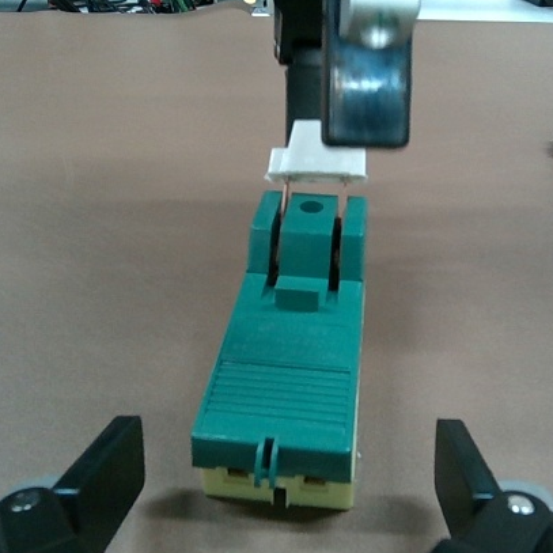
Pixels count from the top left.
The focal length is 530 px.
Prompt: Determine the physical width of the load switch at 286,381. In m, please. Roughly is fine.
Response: Just about 0.04 metres.

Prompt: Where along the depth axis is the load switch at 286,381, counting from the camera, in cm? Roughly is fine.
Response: 15 centimetres, roughly.

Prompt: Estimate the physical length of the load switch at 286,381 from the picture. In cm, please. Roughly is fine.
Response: Somewhere around 11 centimetres.

